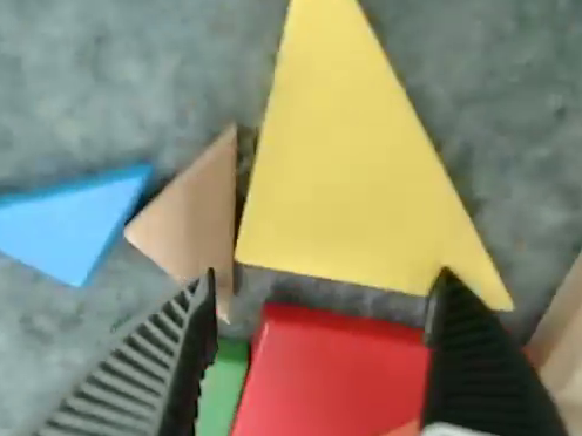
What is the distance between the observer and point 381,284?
5.07 inches

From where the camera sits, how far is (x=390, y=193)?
119 mm

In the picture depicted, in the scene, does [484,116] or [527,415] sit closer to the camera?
[527,415]

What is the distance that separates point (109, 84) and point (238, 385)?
0.08m

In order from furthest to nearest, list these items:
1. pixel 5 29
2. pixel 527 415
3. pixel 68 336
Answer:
pixel 68 336 > pixel 5 29 > pixel 527 415

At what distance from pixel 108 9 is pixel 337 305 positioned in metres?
0.09

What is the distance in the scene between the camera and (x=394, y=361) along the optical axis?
137 mm

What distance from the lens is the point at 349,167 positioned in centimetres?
11.5

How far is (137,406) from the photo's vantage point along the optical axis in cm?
8.4

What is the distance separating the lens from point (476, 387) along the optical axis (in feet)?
0.29

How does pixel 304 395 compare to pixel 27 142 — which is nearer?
pixel 27 142

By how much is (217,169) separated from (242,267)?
2.8cm

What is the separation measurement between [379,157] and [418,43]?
0.03 m

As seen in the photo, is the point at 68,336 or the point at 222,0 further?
the point at 68,336

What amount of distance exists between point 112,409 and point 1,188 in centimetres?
6.2

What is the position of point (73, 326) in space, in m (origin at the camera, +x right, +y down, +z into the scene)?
(-0.055, 0.028, 0.133)

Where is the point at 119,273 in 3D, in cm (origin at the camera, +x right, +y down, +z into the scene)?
(-4.2, 1.4, 12.9)

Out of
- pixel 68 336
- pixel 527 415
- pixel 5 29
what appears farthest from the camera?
pixel 68 336

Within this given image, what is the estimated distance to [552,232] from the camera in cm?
13.3

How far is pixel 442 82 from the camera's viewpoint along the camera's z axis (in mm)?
117

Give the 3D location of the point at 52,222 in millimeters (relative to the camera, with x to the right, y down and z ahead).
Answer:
(-52, 1, 114)

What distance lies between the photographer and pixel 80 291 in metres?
0.13

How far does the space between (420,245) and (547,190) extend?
33 mm
